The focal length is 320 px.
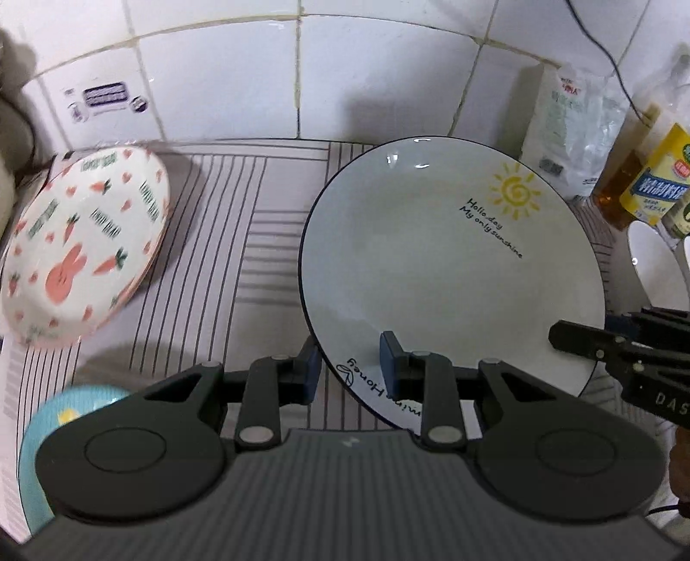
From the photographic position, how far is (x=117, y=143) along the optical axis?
0.28m

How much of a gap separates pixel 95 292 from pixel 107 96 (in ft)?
0.67

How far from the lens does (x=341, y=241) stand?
174 mm

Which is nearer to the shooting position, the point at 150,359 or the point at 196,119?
the point at 150,359

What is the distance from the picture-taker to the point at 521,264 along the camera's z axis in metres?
0.19

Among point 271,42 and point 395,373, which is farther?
point 271,42

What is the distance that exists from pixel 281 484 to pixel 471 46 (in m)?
0.30

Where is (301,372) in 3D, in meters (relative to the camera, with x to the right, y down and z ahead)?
(-0.015, 0.033, 0.099)

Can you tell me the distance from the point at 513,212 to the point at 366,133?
0.17 meters

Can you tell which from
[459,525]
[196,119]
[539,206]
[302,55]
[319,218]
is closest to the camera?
[459,525]

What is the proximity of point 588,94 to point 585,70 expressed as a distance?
1.07 inches

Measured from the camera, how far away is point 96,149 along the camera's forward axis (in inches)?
10.56

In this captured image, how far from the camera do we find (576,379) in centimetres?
14.4

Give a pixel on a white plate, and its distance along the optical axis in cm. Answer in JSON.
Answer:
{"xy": [431, 268], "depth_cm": 19.1}

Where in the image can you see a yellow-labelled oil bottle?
(650,177)

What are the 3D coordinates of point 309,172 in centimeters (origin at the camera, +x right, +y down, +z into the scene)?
(-3.3, -8.5, 27.2)

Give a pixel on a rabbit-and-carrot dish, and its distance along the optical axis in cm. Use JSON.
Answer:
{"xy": [86, 241], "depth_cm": 21.3}

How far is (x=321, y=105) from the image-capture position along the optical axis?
10.68 inches

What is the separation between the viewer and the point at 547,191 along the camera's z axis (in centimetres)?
19.3

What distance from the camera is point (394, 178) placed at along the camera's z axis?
19.7 centimetres

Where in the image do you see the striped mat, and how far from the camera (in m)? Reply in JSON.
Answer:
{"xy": [242, 241], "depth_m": 0.231}
